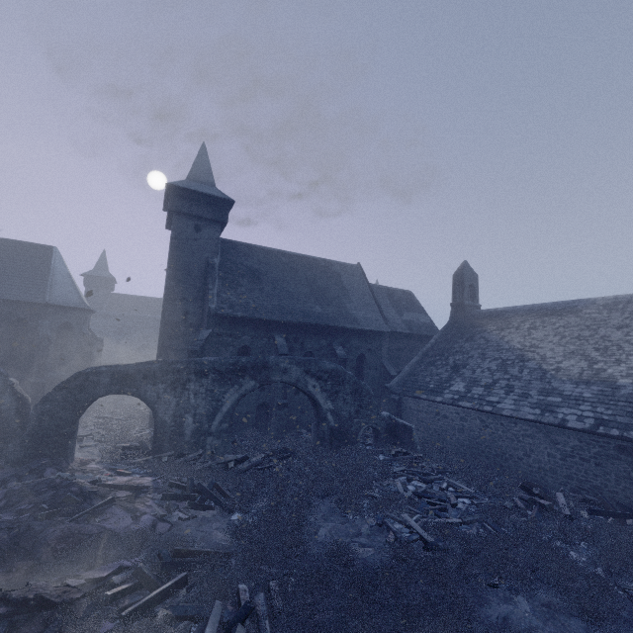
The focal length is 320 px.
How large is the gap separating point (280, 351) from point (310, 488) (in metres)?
9.01

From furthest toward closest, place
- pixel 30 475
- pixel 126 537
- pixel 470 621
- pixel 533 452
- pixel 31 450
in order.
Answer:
pixel 533 452 → pixel 31 450 → pixel 30 475 → pixel 126 537 → pixel 470 621

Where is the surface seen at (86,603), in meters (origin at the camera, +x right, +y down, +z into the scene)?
(-4.17, 5.22, 5.75)

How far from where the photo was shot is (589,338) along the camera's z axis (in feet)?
50.8

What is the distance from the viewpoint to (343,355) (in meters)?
21.5

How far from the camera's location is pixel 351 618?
19.8 feet

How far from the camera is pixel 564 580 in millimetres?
7414

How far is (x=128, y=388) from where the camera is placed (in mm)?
13320

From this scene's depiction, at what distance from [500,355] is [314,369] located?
1094 centimetres

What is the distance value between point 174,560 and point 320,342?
1554 cm

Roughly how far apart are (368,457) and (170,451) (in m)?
8.95

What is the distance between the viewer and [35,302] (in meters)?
21.4

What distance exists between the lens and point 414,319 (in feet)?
90.0

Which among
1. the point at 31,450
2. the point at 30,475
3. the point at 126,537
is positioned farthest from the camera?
the point at 31,450

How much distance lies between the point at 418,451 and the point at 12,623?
15289mm

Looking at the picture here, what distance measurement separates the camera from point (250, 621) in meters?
5.61

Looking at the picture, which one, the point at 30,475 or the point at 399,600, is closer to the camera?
the point at 399,600

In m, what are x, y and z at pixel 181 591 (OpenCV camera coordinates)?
(-2.66, 5.43, 6.24)

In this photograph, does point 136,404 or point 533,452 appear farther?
point 136,404

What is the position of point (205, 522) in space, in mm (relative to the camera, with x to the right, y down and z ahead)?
(-3246, 6017, 9234)

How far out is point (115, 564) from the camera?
6730mm

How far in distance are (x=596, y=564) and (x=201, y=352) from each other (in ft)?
56.1
